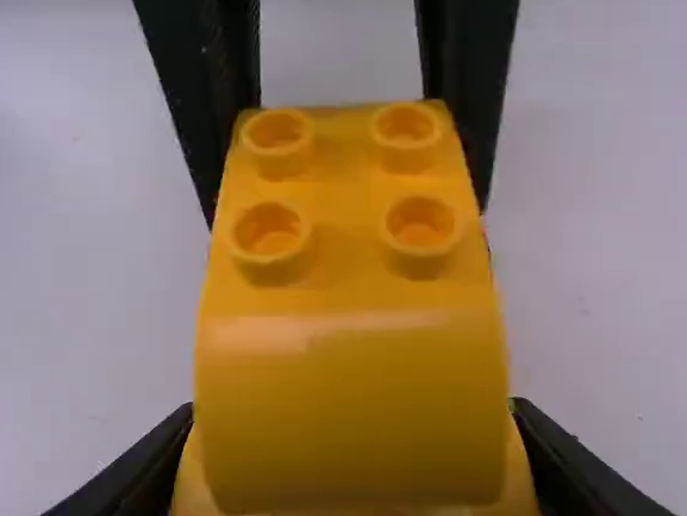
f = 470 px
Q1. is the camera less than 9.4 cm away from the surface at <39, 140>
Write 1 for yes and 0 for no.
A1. 0

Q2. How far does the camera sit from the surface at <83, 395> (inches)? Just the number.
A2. 4.6

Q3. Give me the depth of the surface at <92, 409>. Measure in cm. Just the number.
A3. 11.4

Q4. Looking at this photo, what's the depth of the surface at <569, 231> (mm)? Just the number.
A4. 134

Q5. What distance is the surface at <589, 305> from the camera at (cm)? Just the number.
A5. 12.1

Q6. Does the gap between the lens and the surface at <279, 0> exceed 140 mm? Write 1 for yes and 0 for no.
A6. 1

